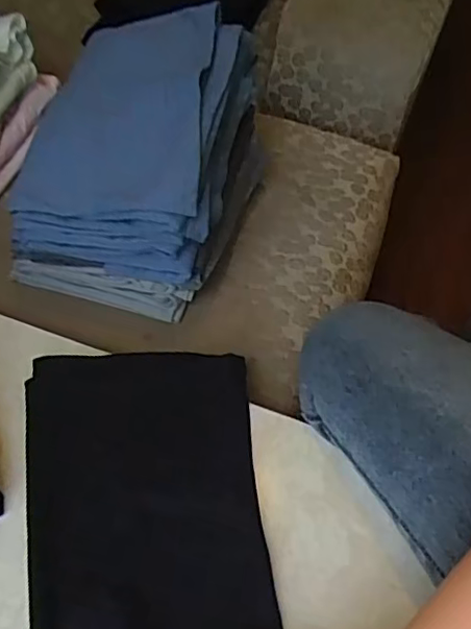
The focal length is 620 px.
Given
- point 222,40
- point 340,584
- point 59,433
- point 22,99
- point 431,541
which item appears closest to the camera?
point 431,541

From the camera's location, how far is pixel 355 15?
816 mm

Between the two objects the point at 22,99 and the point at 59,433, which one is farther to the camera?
the point at 22,99

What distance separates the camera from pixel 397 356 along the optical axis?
1.503ft

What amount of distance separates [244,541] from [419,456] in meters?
0.148

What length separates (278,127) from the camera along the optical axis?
32.36 inches

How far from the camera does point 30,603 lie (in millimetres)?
427

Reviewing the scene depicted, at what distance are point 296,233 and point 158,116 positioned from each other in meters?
0.219

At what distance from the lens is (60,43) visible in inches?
38.84

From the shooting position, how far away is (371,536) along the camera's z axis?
1.512 ft

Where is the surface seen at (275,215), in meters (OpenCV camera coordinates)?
(0.047, -0.116, 0.735)

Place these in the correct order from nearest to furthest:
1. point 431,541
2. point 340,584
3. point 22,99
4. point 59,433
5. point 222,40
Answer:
1. point 431,541
2. point 340,584
3. point 59,433
4. point 222,40
5. point 22,99

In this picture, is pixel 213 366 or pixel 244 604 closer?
pixel 244 604

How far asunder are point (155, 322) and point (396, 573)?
1.049ft

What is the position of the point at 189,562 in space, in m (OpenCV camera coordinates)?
(-0.034, 0.185, 0.453)

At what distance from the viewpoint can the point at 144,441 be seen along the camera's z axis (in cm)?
50.7

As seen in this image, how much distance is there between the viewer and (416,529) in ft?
1.358

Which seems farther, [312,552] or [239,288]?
[239,288]

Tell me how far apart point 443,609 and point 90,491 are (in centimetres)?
27.7

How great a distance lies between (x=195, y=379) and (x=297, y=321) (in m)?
0.149

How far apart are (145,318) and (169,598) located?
27.7cm

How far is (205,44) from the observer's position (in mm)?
589

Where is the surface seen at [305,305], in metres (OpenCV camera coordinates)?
(0.073, -0.010, 0.648)
